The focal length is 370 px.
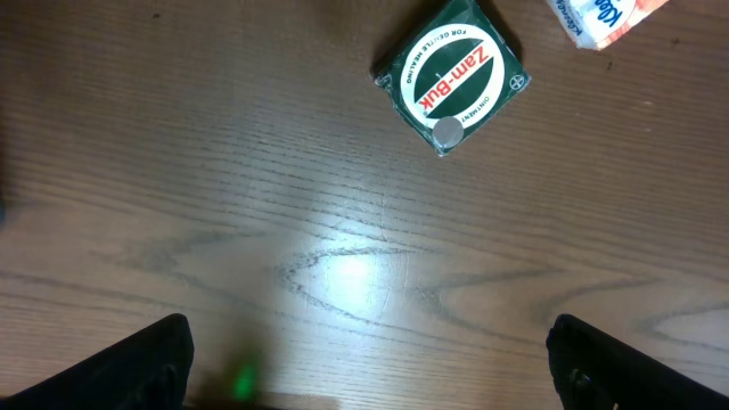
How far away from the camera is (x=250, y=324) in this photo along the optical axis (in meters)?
0.298

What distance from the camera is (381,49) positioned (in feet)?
0.696

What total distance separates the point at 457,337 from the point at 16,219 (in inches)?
13.32

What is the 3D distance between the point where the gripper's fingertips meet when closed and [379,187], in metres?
0.161

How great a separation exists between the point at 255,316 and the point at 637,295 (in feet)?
1.010

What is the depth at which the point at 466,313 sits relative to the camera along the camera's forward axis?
0.981 ft

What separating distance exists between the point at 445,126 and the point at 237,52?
12.6cm

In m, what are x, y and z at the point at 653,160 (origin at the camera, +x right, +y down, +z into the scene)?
(0.192, -0.031, 0.246)

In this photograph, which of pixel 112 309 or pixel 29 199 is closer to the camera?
pixel 29 199

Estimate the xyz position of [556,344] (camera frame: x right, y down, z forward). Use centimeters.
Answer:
(4.7, 3.4, 9.1)

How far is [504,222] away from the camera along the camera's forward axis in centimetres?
26.3

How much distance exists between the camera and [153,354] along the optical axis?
7.9 cm

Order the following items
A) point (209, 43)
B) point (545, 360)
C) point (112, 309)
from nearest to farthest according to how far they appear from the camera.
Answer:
1. point (209, 43)
2. point (112, 309)
3. point (545, 360)

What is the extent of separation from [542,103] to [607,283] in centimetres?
16.1

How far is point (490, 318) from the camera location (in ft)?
0.992

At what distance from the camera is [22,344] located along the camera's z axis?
0.988 ft

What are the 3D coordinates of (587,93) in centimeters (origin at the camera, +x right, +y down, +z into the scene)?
(13.5, -6.9, 22.6)

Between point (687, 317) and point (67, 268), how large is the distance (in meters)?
0.495

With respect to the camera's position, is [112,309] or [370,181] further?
[112,309]

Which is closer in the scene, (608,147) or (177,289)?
(608,147)

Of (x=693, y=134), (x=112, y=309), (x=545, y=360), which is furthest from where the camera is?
(x=545, y=360)

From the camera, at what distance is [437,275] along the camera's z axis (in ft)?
0.925

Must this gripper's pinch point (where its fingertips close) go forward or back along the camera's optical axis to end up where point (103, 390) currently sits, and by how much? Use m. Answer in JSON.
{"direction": "back", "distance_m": 0.030}

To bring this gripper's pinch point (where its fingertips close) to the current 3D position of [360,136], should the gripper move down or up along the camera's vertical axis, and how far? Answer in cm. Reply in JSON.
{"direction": "up", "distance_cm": 7.8}

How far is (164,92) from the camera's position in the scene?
219 millimetres

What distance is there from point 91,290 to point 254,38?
229 mm

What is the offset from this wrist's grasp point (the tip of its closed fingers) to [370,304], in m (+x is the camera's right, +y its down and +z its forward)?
(0.003, 0.044, 0.197)
